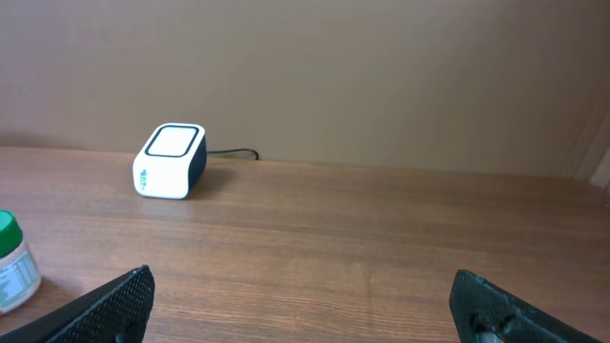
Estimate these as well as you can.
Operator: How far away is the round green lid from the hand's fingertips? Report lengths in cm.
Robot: 32.5 centimeters
